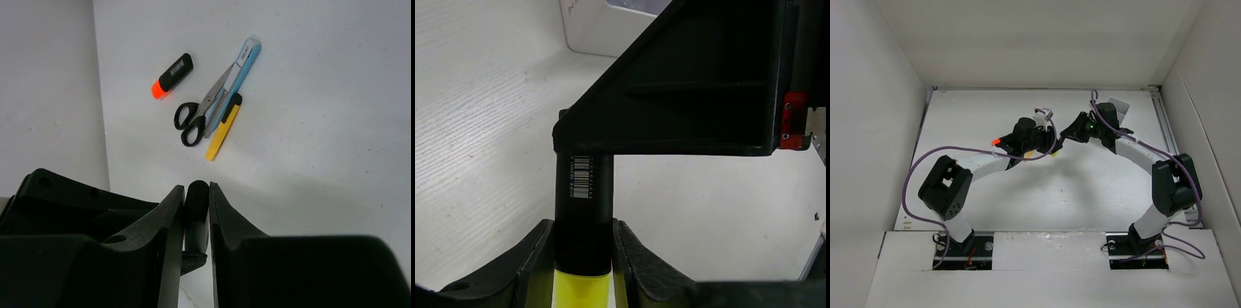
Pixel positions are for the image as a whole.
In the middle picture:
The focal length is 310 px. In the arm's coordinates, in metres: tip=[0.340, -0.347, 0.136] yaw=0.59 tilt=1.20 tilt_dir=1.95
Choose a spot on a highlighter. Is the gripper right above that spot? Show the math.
Highlighter: at (583, 196)
Where the gripper would land: (583, 226)
Offset right in the image ~ -0.009 m
Offset up in the image ~ 0.010 m
Image right, in the arm's axes = (cos(yaw), sin(yaw)) = (cos(0.59), sin(0.59)) = (0.831, 0.556)
Image up, in the arm's axes = (-sin(yaw), cos(yaw)) = (-0.556, 0.831)
Move = offset right * image right + offset up * image up = -0.009 * (0.831, 0.556) + 0.010 * (-0.556, 0.831) = (-0.013, 0.003) m
Target = tip + move = (0.340, -0.347) + (-0.013, 0.003) = (0.327, -0.344) m
Length of the move = sqrt((-0.013)**2 + 0.003**2) = 0.013 m
Lined up (within 0.02 m)? 0.013 < 0.02, so yes
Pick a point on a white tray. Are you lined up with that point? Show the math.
White tray: at (594, 32)
Where the gripper would land: (583, 226)
Offset right in the image ~ 0.048 m
Offset up in the image ~ 0.194 m
Image right, in the arm's axes = (cos(yaw), sin(yaw)) = (cos(0.59), sin(0.59)) = (0.831, 0.556)
Image up, in the arm's axes = (-sin(yaw), cos(yaw)) = (-0.556, 0.831)
Move = offset right * image right + offset up * image up = 0.048 * (0.831, 0.556) + 0.194 * (-0.556, 0.831) = (-0.068, 0.188) m
Target = tip + move = (0.340, -0.347) + (-0.068, 0.188) = (0.272, -0.159) m
Length of the move = sqrt((-0.068)**2 + 0.188**2) = 0.200 m
Lined up (within 0.02 m)? 0.200 >= 0.02, so no
